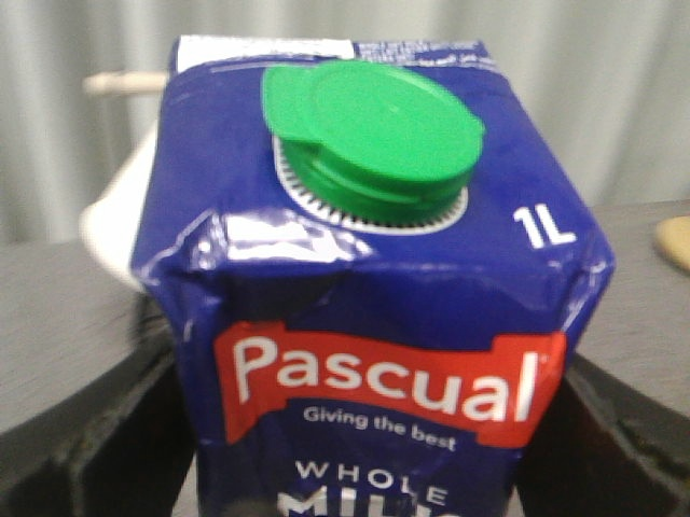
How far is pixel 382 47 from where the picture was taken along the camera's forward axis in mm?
100

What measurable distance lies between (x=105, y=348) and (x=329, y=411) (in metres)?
0.36

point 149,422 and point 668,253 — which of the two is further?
point 668,253

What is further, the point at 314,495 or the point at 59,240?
the point at 59,240

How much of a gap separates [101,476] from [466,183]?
0.208 ft

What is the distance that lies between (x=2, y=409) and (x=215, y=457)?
32.9 cm

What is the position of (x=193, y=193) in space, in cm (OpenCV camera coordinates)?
(-2.0, -0.5, 6.9)

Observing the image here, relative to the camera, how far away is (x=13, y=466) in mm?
60

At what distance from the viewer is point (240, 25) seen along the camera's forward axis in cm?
47.2

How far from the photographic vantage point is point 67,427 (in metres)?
0.07

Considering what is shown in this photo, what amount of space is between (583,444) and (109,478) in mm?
68

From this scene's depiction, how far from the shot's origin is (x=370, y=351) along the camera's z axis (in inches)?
2.73

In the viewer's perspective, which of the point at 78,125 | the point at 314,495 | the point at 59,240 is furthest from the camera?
the point at 59,240

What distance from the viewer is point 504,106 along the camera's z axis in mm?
89

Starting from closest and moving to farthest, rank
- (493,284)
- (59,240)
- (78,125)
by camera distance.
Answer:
(493,284) → (78,125) → (59,240)

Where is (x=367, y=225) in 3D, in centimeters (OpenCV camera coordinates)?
(0.3, -0.1, 6.6)

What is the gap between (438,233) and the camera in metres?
0.07

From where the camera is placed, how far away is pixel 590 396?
0.08 metres

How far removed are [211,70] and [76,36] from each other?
1.424 feet

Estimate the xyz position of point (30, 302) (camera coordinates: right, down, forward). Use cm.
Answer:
(-25.5, 5.5, 43.1)

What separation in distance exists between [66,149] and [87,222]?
0.630ft

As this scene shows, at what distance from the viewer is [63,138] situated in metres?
0.48

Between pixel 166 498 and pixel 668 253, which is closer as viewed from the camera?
pixel 166 498
